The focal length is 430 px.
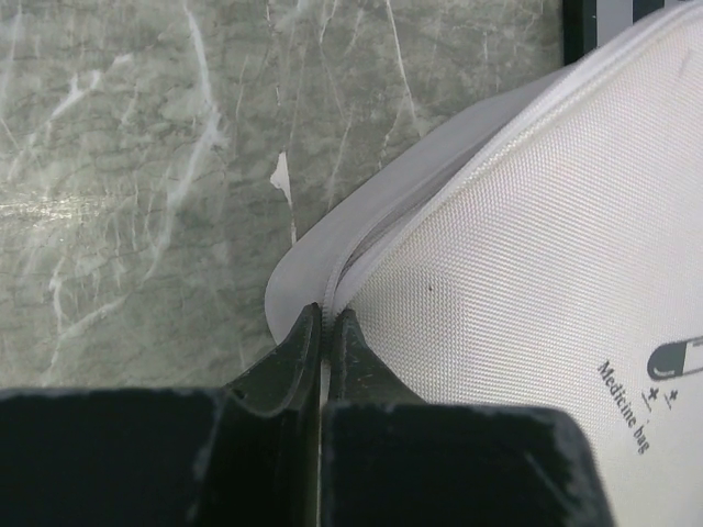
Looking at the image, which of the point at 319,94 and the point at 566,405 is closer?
the point at 566,405

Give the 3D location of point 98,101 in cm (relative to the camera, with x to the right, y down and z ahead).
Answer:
(-10.8, -7.1, 18.3)

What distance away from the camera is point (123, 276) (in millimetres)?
193

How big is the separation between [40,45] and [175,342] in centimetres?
13.7

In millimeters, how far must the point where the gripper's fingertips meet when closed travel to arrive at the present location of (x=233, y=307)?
85

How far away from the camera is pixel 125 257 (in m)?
0.193

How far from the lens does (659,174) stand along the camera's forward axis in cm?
17.1

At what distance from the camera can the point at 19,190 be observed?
174 millimetres

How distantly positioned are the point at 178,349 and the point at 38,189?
3.58 inches

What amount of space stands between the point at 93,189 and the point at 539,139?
0.598ft

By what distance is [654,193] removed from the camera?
173 mm

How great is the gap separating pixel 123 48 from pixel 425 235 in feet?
0.507

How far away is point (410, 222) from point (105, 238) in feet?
0.447

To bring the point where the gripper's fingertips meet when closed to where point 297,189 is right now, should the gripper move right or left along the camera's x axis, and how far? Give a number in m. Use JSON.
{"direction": "left", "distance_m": 0.022}

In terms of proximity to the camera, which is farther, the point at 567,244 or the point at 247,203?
the point at 247,203

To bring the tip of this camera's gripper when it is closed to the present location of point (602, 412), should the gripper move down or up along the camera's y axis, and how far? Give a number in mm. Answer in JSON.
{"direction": "down", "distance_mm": 45}

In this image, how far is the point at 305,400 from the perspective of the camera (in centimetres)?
7.5

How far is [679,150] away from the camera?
0.171m

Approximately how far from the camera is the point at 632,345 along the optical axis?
7.23 inches

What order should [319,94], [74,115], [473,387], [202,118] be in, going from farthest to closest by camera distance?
[319,94] > [202,118] > [74,115] > [473,387]

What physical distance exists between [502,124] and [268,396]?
128 mm

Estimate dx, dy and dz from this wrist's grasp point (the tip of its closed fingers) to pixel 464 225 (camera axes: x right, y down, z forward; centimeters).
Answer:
(4.6, -3.2, 0.0)

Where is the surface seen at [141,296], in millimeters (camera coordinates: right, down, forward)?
(-96, 14, 197)

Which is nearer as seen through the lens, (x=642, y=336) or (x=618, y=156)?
(x=618, y=156)

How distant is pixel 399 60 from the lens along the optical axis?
9.51 inches

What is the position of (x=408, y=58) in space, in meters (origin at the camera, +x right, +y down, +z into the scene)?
(0.033, -0.118, 0.244)

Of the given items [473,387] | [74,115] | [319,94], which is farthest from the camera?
[319,94]
